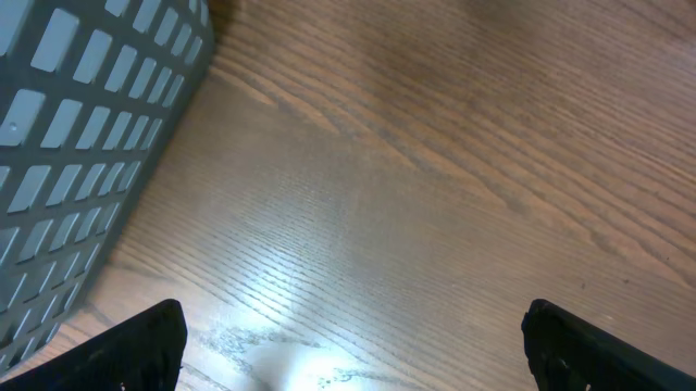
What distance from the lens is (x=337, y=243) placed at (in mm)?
318

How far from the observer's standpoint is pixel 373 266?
318 millimetres

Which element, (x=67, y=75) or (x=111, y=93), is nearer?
(x=67, y=75)

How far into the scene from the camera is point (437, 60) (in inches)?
12.10

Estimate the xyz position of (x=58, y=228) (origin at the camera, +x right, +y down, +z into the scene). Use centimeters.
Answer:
(-17.8, 2.0, 21.3)

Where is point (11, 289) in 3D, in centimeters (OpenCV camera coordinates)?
(-19.5, 5.4, 20.2)

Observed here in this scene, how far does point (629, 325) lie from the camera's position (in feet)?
1.03

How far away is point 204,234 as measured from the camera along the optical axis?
0.32 m

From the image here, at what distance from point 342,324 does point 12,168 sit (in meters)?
0.25

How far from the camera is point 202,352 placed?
0.33 m

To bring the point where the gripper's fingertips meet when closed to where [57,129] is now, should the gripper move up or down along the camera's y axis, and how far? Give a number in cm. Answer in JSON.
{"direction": "up", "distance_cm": 6.6}

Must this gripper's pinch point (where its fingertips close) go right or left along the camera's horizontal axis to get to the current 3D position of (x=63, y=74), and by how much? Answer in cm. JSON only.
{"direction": "left", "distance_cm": 12.7}

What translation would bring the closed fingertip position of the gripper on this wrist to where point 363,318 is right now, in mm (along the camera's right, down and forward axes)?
(13, 77, 225)

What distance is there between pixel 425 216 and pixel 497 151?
0.09 meters

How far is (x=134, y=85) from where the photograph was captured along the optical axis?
0.687ft

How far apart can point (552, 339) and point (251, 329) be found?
0.29 meters

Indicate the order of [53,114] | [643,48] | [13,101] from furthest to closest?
[643,48] > [53,114] > [13,101]

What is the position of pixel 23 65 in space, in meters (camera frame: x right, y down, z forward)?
(-0.128, -0.051, 0.137)

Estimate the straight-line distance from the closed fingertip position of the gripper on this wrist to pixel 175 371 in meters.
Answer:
0.05

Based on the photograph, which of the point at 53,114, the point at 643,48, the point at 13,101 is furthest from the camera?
the point at 643,48

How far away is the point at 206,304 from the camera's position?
12.73 inches

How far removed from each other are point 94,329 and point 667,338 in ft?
1.72

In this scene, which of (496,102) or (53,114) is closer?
(53,114)

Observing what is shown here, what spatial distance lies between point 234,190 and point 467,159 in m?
0.21

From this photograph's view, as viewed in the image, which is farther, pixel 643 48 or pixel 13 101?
pixel 643 48

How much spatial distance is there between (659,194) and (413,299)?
0.24m

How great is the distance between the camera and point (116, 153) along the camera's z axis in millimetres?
232
